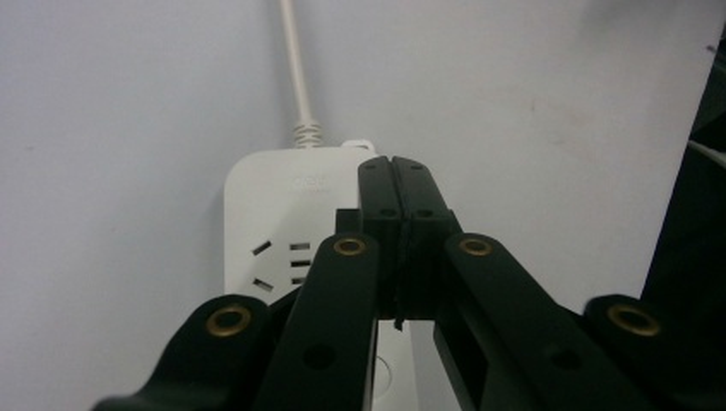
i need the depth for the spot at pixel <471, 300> The camera is separated from the spot at pixel <471, 300> by 2.6 in.
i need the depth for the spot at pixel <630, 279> The camera is separated from the spot at pixel <630, 279> by 7.2 in.
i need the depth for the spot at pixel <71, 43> The camera is separated from the spot at pixel <71, 43> by 7.4 in.
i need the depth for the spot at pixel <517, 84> The camera is separated from the spot at pixel <517, 84> by 8.0 in.
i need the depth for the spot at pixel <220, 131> The camera is separated from the spot at pixel <220, 131> by 7.2 in.
